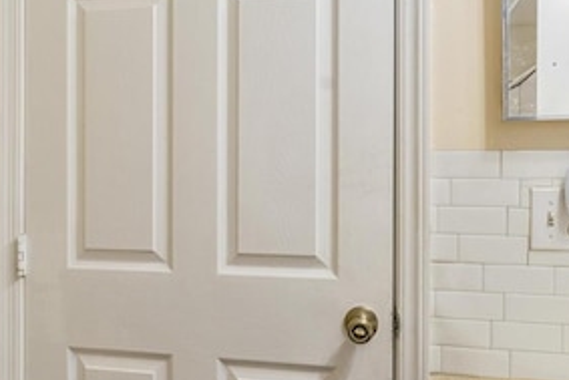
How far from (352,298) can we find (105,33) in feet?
2.49

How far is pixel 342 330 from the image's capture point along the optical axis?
106cm

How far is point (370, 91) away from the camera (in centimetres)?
104

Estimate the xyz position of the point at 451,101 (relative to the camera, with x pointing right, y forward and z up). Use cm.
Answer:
(33, 106, 18)

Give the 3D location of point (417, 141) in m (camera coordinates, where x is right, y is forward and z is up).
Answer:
(0.25, 1.03, 0.09)

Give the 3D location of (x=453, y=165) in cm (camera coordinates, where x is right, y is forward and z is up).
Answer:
(33, 106, 5)

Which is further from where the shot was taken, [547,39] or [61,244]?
[61,244]

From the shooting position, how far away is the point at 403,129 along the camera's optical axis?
3.39 ft

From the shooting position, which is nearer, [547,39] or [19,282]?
[547,39]

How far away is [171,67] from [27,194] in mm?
437

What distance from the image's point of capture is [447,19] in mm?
1055

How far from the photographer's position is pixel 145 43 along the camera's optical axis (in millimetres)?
1124

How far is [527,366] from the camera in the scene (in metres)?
1.04

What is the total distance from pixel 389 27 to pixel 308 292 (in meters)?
0.54

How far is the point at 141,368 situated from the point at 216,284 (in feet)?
0.84

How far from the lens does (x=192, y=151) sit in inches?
43.6

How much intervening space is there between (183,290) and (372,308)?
387 millimetres

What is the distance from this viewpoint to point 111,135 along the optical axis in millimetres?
1147

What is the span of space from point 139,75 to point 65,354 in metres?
0.63

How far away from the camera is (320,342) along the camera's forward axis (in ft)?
3.50
